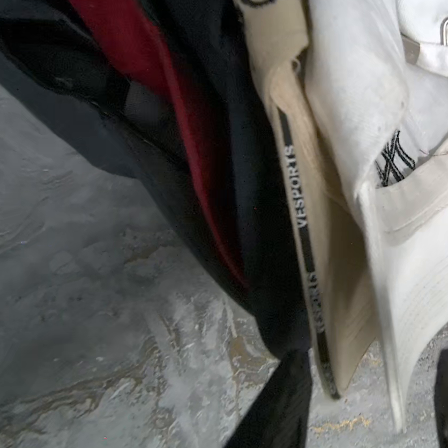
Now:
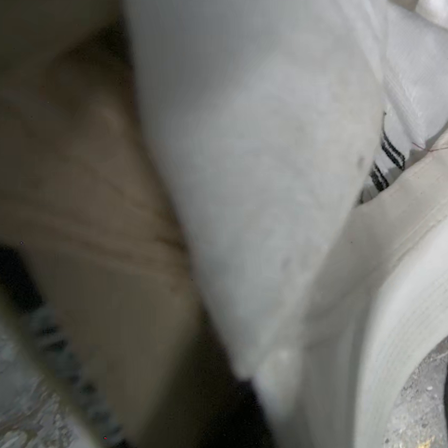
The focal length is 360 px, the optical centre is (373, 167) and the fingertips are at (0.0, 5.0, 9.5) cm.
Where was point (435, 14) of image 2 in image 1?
[430, 64]
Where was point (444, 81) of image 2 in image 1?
[439, 109]
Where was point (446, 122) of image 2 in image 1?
[442, 137]
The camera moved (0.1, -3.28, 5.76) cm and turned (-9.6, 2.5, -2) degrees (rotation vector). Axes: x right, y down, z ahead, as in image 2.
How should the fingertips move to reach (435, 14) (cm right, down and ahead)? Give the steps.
Same point in image 1: (430, 64)
Lens distortion: small, but non-square pixels can throw off triangulation
Depth by eye ≈ 15.7 cm
Right of the camera ≈ 2.7 cm
Down from the camera ≈ -6.3 cm
Offset = (right, down, depth) − fingertips = (2.7, -6.3, 15.7) − (0.0, 5.0, 9.5) = (2.7, -11.3, 6.2) cm
Between the fingers? no
